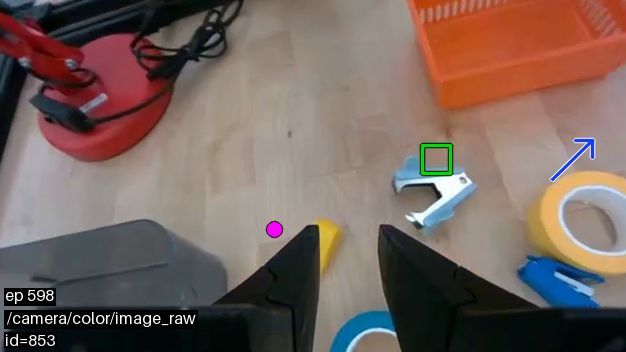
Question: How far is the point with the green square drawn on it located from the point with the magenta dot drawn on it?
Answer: 13.6 cm.

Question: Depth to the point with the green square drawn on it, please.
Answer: 24.6 cm.

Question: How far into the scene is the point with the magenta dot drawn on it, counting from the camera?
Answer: 25.7 cm.

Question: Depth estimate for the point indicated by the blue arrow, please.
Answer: 22.4 cm.

